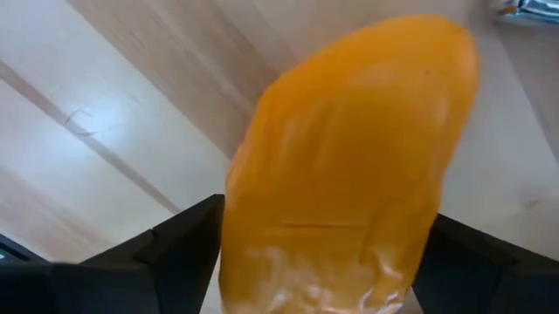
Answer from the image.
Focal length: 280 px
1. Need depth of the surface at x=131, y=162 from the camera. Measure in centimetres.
about 11.5 centimetres
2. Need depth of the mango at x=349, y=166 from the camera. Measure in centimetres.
about 6.9 centimetres
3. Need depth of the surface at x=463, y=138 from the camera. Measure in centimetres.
about 9.2 centimetres
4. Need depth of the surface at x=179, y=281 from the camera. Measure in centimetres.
about 7.0 centimetres
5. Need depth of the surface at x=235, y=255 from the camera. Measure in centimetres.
about 7.9 centimetres
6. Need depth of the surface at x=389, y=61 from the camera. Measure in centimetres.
about 6.4 centimetres
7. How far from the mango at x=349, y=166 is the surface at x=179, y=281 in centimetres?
about 5.1 centimetres
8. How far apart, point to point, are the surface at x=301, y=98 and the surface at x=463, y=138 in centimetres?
about 6.1 centimetres
